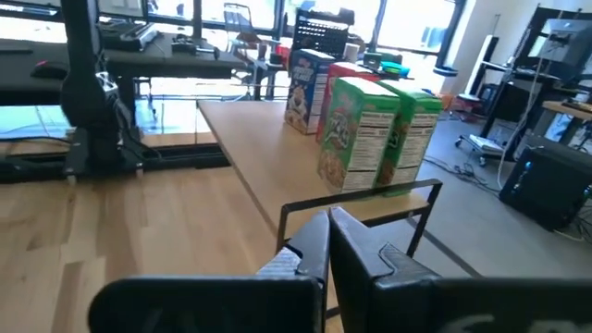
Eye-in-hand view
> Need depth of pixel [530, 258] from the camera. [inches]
approx. 75.2 in
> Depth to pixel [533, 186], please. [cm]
approx. 237.2 cm
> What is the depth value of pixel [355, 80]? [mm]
approx. 327 mm
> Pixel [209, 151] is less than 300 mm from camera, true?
no
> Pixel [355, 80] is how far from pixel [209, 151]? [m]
approx. 0.451 m
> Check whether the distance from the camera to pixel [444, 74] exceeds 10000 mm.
no
